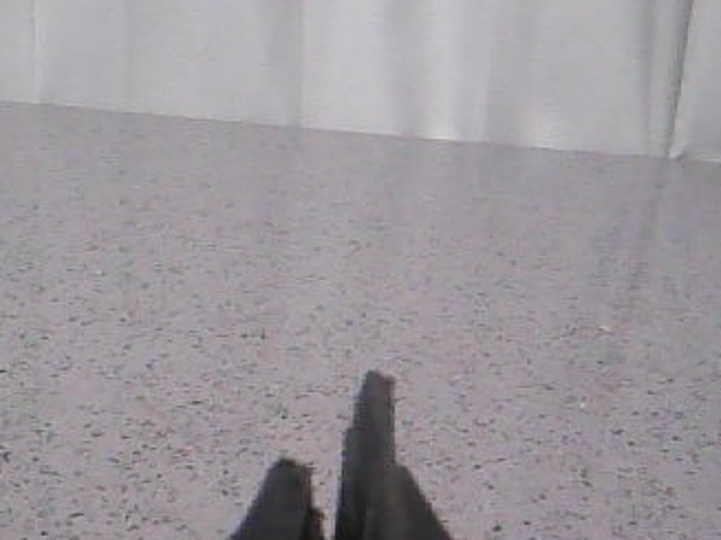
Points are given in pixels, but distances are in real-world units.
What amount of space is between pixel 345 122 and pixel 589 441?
44.3 centimetres

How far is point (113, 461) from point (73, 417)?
30 mm

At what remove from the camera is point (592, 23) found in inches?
28.96

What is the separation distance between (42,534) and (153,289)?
0.587 feet

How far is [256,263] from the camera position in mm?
483

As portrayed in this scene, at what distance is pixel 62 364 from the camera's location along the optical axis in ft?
1.22

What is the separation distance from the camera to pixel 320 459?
0.32m

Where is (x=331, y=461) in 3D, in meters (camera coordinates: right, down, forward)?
(-0.009, 0.058, 0.323)

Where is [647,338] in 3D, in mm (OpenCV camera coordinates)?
(115, 28, 437)

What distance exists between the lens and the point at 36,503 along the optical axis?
11.34 inches

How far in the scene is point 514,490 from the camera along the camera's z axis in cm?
31.5

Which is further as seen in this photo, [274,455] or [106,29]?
[106,29]

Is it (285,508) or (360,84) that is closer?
(285,508)

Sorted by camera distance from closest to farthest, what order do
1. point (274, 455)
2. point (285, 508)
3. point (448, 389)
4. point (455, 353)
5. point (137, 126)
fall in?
point (285, 508) → point (274, 455) → point (448, 389) → point (455, 353) → point (137, 126)

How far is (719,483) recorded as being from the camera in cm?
33.0

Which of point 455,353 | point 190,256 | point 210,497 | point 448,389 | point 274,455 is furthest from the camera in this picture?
point 190,256

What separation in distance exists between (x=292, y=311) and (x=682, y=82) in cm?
42.5

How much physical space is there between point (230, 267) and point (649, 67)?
0.40 m

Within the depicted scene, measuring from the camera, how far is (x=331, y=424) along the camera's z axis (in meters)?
0.34

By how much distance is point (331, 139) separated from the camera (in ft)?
2.40

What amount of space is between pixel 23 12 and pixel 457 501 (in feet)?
1.78

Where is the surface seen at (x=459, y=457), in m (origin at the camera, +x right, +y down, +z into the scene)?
(0.030, 0.058, 0.331)
